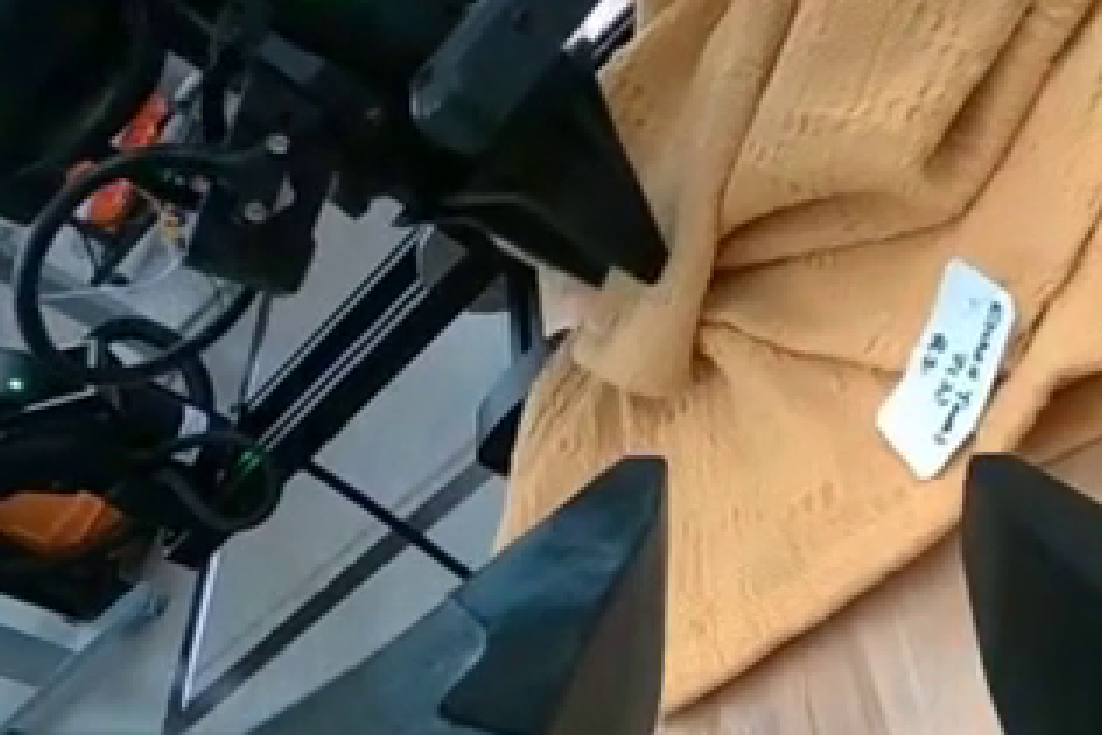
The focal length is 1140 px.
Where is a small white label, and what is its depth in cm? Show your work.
Location: (935, 411)
Edge pixels: (907, 464), (992, 280)
Span in pixels = sqrt((992 - 907)**2 + (464 - 280)**2) = 203 px
True span ~ 4.9 cm
Distance = focal length * true span / span in pixels = 1140 * 4.9 / 203 = 27.5 cm
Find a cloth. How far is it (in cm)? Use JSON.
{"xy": [886, 75], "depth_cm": 31.2}
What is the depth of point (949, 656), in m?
0.250
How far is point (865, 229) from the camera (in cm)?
31.8
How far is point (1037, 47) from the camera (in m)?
0.314
